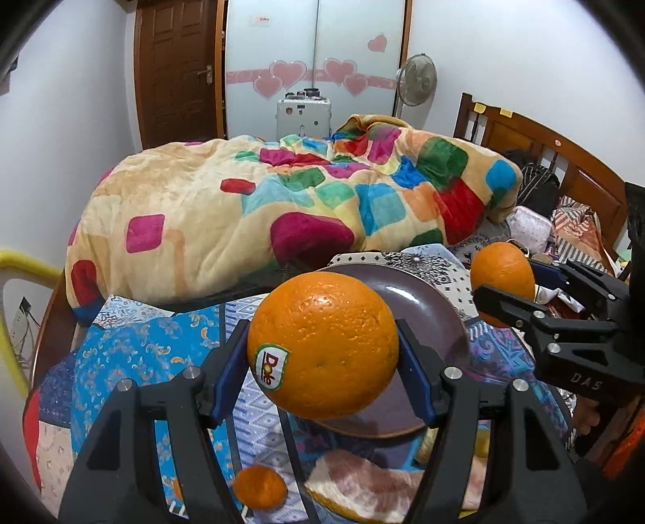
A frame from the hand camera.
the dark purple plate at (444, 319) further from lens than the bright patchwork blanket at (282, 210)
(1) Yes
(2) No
2
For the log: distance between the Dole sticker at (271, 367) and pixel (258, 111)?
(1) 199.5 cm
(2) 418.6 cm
1
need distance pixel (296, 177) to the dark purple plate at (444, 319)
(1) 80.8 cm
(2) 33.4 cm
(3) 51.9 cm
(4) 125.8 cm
3
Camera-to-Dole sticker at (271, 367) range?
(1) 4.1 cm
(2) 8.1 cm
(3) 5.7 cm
2
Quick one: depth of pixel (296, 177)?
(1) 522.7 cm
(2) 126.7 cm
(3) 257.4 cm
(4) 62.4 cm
4
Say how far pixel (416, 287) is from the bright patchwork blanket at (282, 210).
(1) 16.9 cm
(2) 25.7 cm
2
